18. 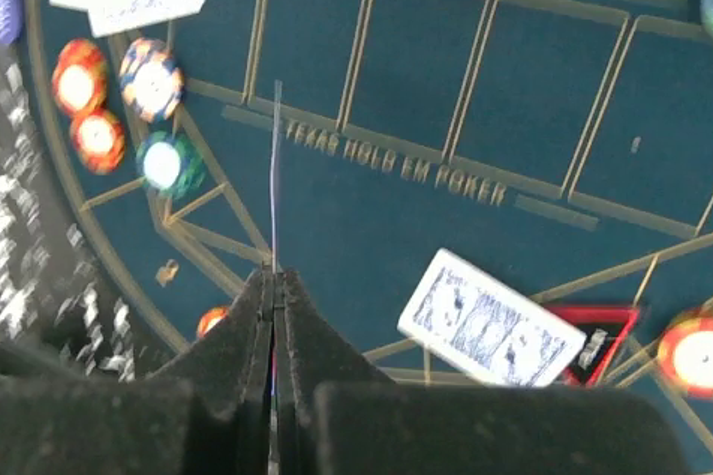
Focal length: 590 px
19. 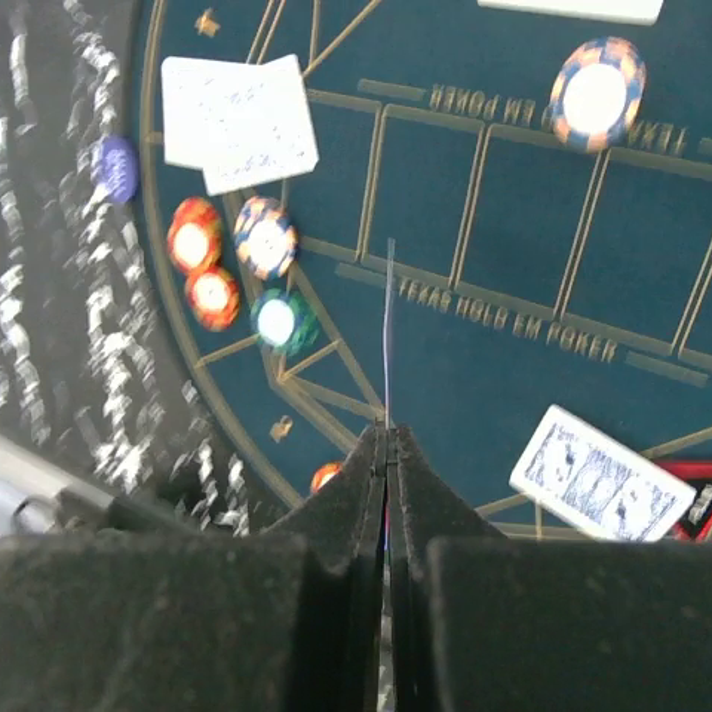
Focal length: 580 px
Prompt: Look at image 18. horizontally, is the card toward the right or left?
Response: right

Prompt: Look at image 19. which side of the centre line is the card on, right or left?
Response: right

